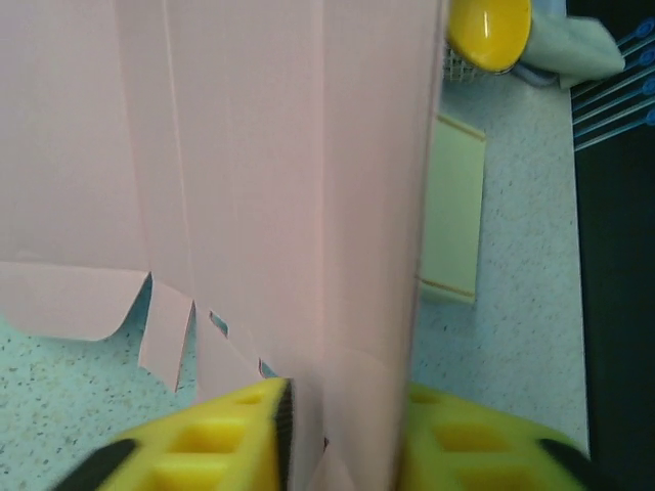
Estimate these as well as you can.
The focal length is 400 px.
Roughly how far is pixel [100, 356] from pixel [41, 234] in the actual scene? about 8 centimetres
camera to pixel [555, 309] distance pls about 41 centimetres
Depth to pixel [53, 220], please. about 21 centimetres
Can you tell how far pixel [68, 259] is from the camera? about 21 centimetres
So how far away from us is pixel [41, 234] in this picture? about 21 centimetres
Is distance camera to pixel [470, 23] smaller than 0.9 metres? yes
